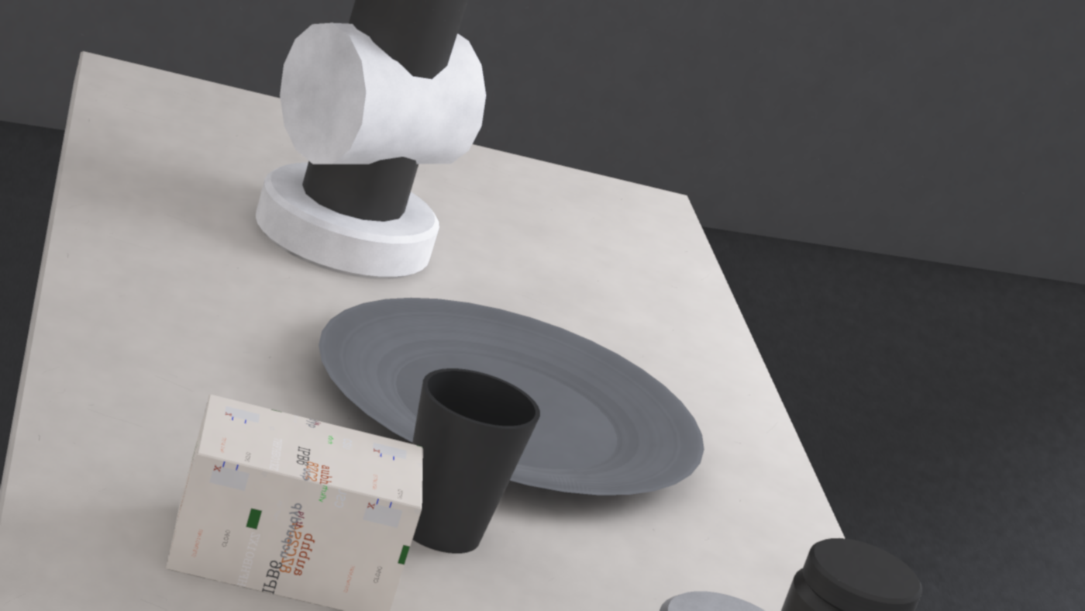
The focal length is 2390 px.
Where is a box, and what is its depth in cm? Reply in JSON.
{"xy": [297, 508], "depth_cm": 128.4}
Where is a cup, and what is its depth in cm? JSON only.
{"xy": [467, 453], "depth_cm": 137.0}
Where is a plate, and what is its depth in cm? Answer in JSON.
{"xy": [562, 369], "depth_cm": 167.8}
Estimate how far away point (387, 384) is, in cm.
157.5
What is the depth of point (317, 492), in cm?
128.0
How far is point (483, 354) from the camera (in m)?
1.669
